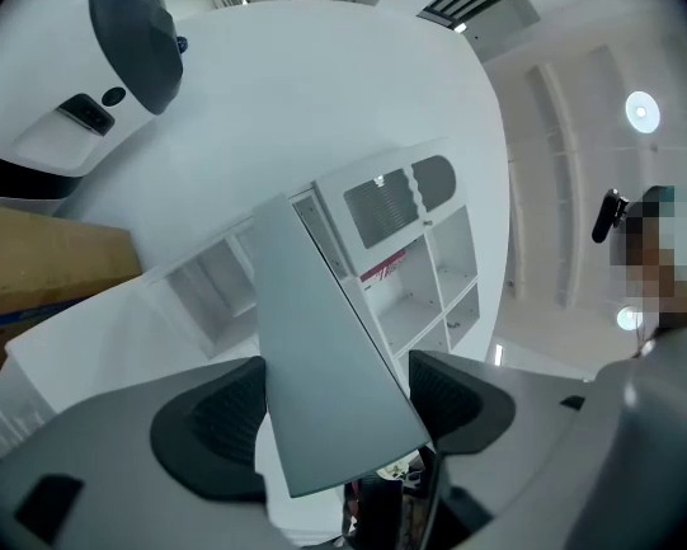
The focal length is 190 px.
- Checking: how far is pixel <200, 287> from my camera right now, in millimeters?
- roughly 597 mm
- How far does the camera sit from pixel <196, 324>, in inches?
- roughly 19.2 in
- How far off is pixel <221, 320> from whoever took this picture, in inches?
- roughly 25.6 in
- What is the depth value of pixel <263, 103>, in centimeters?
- roughly 56.7 cm
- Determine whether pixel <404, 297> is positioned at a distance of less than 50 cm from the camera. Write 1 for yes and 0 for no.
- 0
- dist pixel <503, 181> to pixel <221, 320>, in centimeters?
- roughly 240.7 cm
